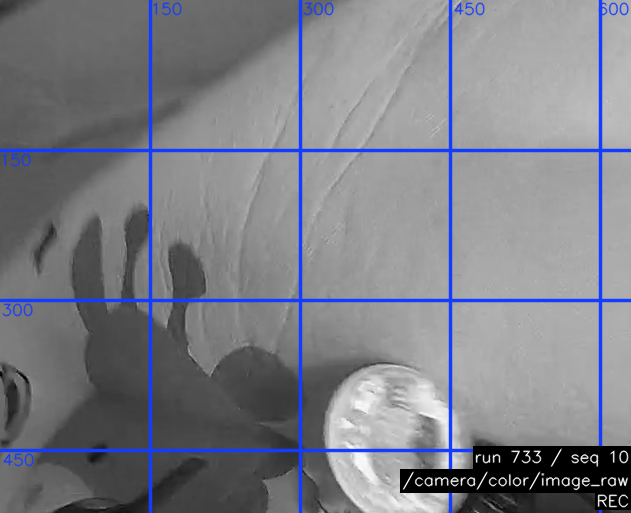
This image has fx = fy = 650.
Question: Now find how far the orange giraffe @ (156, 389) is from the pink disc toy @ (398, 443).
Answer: about 168 mm

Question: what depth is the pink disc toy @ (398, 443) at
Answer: about 211 mm

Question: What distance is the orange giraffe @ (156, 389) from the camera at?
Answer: about 335 mm

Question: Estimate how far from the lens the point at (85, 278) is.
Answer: about 348 mm

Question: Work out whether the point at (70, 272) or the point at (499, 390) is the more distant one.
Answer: the point at (70, 272)

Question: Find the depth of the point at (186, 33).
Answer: about 982 mm

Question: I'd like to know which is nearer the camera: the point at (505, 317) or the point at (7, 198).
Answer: the point at (505, 317)

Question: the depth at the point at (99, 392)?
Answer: about 381 mm

